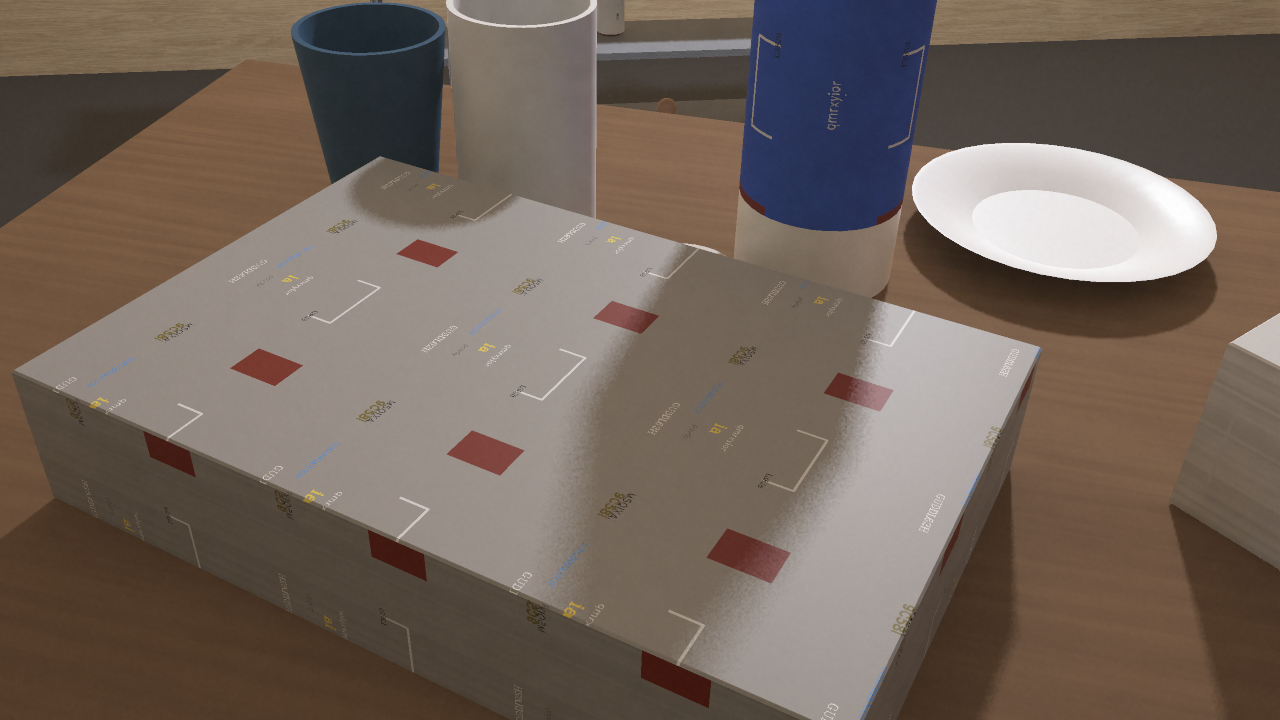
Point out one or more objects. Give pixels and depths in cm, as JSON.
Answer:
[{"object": "plate", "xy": [1064, 212], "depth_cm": 62.5}, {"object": "box", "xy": [546, 453], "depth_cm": 37.1}]

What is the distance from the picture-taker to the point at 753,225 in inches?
21.53

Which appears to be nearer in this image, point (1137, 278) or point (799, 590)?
point (799, 590)

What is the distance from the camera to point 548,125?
0.547 metres

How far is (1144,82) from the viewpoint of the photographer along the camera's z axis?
121.93 inches

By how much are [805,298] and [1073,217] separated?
242mm

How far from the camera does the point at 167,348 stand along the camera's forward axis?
16.23 inches

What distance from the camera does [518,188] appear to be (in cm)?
56.3

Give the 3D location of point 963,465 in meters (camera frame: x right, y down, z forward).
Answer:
(0.101, 0.033, 0.372)

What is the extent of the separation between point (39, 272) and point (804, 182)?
1.170 feet

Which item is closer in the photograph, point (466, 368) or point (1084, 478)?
point (466, 368)

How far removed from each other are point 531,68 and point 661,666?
0.309 meters

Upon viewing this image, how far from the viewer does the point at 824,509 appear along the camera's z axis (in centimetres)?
35.3

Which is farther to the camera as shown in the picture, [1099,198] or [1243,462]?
[1099,198]

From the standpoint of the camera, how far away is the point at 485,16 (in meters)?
0.575

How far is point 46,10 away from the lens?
286.5 centimetres

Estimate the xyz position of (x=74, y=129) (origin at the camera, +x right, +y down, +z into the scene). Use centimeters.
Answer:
(-127.9, -52.1, 269.9)

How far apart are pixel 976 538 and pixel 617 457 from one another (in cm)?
13.8
